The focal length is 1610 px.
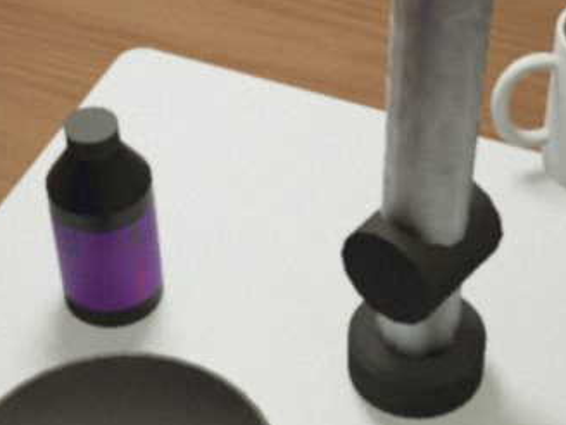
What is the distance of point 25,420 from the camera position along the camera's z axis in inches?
33.30

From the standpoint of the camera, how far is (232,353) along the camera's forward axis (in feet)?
3.011

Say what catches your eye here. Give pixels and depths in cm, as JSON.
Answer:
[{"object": "bottle", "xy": [104, 223], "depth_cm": 87.4}]

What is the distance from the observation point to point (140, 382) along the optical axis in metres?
0.861

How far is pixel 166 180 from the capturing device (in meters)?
1.021

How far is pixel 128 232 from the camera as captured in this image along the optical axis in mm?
885

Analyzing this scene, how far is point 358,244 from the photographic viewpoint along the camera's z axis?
2.682ft

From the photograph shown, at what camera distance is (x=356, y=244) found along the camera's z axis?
81.8cm

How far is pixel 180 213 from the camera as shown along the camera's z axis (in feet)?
3.280
